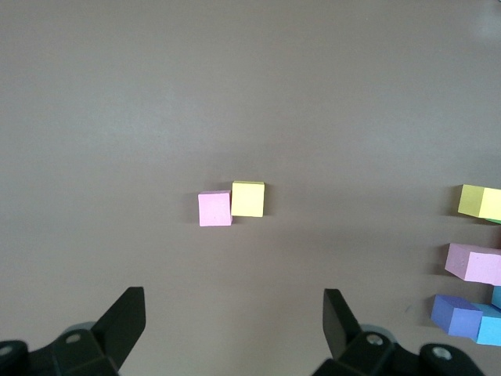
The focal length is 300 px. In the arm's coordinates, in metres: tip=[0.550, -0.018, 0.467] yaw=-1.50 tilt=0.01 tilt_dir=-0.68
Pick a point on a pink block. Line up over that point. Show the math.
Pink block: pixel (214, 211)
Where the gripper would land: (245, 207)
Gap right in the picture ~ -0.060 m
Gap up in the picture ~ -0.006 m
Picture right, in the arm's axes = (cos(yaw), sin(yaw)) = (cos(-1.50), sin(-1.50)) = (0.071, -0.997)
Picture up, in the arm's axes = (-sin(yaw), cos(yaw)) = (0.997, 0.071)
Move = gap right * picture right + gap up * picture up = -0.060 * (0.071, -0.997) + (-0.006) * (0.997, 0.071) = (-0.010, 0.059) m
Target = tip + move = (0.550, -0.018) + (-0.010, 0.059) = (0.540, 0.041) m
Length of the move = sqrt((-0.010)**2 + 0.059**2) = 0.060 m
Lined up to begin with (within 0.02 m)? 0.060 >= 0.02, so no
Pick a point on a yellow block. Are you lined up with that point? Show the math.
Yellow block: pixel (247, 193)
Where the gripper would land: (245, 207)
Gap right in the picture ~ 0.004 m
Gap up in the picture ~ 0.026 m
Picture right, in the arm's axes = (cos(yaw), sin(yaw)) = (cos(-1.50), sin(-1.50)) = (0.071, -0.997)
Picture up, in the arm's axes = (-sin(yaw), cos(yaw)) = (0.997, 0.071)
Move = gap right * picture right + gap up * picture up = 0.004 * (0.071, -0.997) + 0.026 * (0.997, 0.071) = (0.026, -0.002) m
Target = tip + move = (0.550, -0.018) + (0.026, -0.002) = (0.576, -0.020) m
Length of the move = sqrt(0.026**2 + (-0.002)**2) = 0.026 m
Lined up (within 0.02 m)? 0.026 >= 0.02, so no
